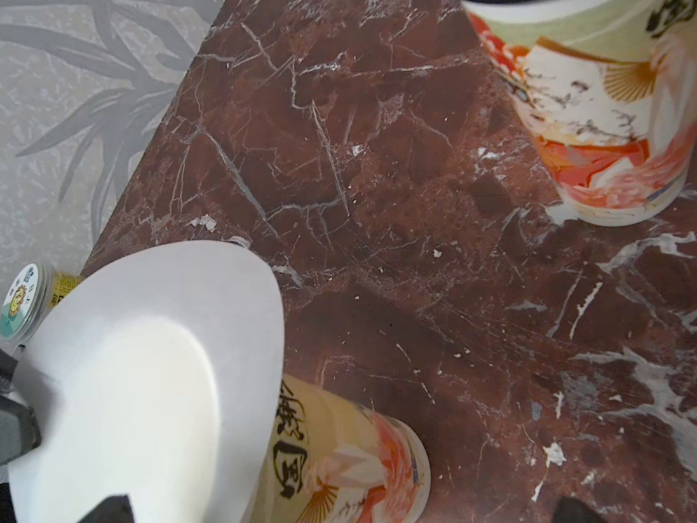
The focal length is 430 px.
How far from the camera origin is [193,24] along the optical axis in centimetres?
66.1

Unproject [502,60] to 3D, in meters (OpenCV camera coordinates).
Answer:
(0.053, -0.064, 0.150)

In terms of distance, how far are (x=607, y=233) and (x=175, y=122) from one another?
0.528 metres

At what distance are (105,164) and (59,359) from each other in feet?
1.859

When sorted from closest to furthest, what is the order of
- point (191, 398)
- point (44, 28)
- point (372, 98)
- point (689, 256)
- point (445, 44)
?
1. point (191, 398)
2. point (689, 256)
3. point (445, 44)
4. point (372, 98)
5. point (44, 28)

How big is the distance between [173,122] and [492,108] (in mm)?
440

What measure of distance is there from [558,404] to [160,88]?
2.181 feet

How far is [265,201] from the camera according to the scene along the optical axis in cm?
41.0

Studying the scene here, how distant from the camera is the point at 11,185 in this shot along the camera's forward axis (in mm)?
557

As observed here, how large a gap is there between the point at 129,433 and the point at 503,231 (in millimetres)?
226

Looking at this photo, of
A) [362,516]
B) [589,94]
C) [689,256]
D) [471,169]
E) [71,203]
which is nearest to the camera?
[589,94]

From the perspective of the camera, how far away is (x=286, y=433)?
0.138m

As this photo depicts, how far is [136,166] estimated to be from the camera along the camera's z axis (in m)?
0.657

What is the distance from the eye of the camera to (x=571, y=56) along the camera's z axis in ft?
0.431

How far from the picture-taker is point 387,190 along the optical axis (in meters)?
0.332

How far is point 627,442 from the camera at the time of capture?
0.658 ft

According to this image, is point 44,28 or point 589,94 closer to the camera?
point 589,94

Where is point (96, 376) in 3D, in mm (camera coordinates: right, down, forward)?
(-86, 36, 142)

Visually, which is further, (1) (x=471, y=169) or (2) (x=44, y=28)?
(2) (x=44, y=28)

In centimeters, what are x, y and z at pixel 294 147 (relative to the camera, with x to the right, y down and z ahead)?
(-5.3, -10.2, 41.4)

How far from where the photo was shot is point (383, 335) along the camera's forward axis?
290mm

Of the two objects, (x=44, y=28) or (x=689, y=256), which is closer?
(x=689, y=256)

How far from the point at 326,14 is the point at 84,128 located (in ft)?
1.253
